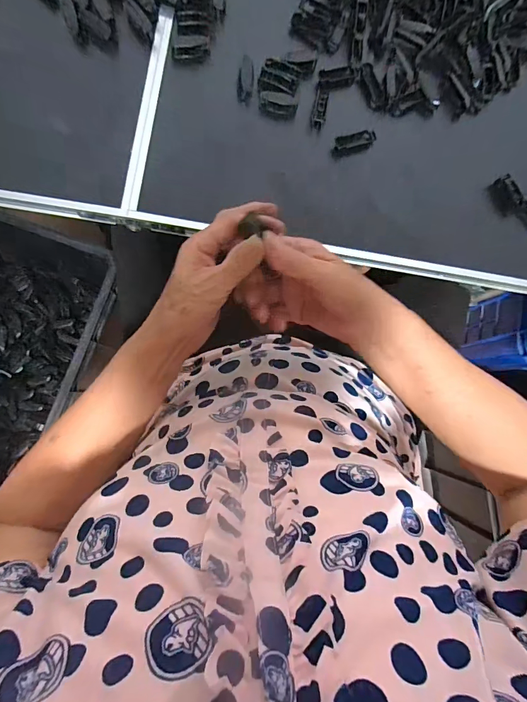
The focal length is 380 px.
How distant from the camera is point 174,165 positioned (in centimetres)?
46.9

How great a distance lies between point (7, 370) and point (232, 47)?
80.4 centimetres

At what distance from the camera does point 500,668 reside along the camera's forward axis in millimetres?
184

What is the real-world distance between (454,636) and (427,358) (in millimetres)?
193

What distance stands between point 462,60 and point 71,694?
0.71 metres

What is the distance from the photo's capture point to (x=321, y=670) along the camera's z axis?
0.15m

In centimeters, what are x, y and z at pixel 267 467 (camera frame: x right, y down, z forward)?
(0.3, 8.3, 27.2)

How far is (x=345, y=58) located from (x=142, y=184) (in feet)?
1.04

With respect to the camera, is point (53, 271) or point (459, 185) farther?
point (53, 271)

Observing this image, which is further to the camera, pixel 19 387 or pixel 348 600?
pixel 19 387

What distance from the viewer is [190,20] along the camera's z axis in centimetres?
47.9

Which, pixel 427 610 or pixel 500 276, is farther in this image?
pixel 500 276

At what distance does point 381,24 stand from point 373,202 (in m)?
0.23

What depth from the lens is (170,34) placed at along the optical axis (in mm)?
477

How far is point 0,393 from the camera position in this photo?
0.87 metres

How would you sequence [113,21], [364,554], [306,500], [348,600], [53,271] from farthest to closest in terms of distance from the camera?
[53,271] → [113,21] → [306,500] → [364,554] → [348,600]

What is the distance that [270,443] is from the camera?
11.30 inches

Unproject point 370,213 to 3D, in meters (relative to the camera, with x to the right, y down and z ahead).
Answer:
(0.142, -0.182, 0.499)

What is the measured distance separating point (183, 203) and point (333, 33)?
1.013ft

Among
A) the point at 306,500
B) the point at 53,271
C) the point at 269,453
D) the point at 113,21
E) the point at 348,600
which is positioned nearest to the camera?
the point at 348,600

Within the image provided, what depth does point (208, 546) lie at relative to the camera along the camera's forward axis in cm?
20.1

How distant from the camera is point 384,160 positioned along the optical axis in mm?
498

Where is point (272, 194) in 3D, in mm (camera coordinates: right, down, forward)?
(12, -202, 488)
